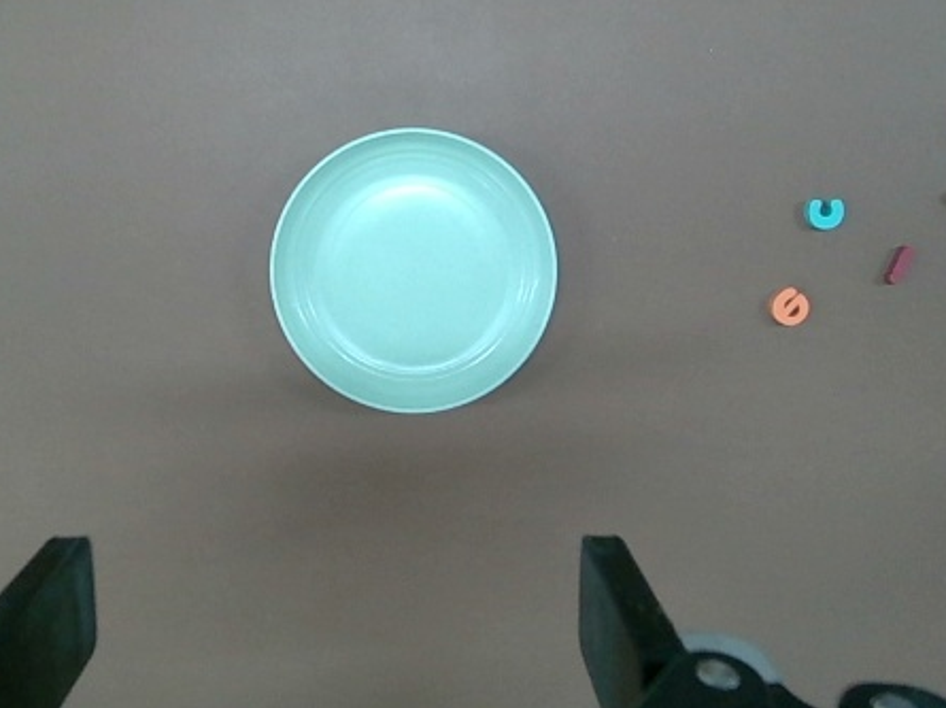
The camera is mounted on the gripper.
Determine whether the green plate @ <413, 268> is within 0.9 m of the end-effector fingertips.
yes
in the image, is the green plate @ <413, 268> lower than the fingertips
no
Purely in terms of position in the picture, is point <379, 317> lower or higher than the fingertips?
higher
